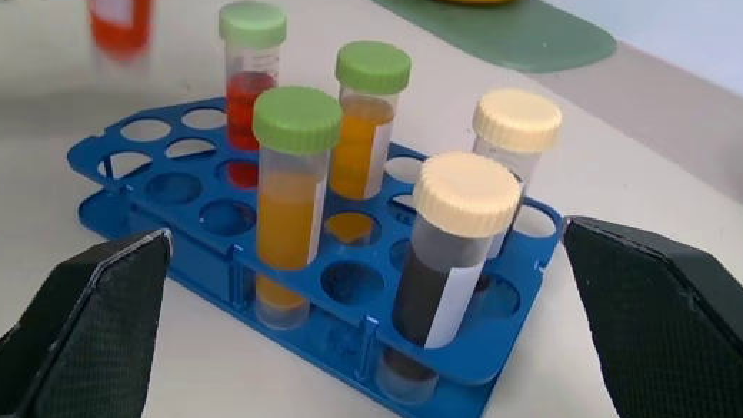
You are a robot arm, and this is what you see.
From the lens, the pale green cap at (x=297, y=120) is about 21.0 centimetres away.
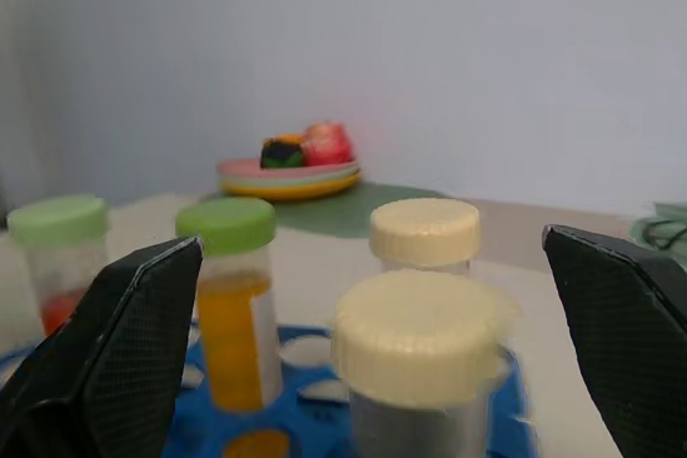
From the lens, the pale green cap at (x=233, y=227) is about 15.8 centimetres away.
